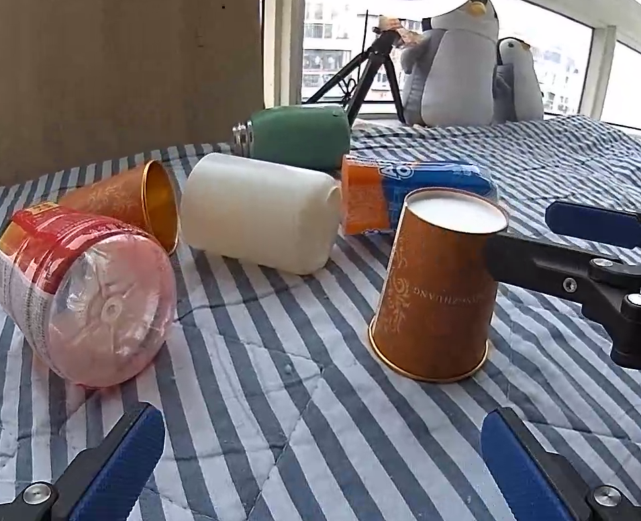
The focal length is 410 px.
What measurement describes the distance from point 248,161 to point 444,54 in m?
0.532

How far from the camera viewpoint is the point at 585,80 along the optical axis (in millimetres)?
925

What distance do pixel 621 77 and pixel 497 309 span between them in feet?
4.126

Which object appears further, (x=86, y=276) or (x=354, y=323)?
(x=354, y=323)

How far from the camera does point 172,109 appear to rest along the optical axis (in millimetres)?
510

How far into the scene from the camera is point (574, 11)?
730 millimetres

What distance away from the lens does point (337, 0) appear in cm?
61.6

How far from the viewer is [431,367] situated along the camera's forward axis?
20.4 centimetres

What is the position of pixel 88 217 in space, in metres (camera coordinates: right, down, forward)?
(-0.116, -0.023, 0.185)

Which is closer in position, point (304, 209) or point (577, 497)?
point (577, 497)

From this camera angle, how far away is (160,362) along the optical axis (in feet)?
0.691

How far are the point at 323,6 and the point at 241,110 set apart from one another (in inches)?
10.38

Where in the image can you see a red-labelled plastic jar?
[84, 293]

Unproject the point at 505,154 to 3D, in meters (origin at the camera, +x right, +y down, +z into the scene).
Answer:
(0.280, -0.165, 0.572)

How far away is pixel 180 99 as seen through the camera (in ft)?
1.668

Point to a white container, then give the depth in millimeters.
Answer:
(258, 213), 257 millimeters

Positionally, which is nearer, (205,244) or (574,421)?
(574,421)

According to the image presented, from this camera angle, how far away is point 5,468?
139 mm

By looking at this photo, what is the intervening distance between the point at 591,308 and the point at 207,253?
267 millimetres
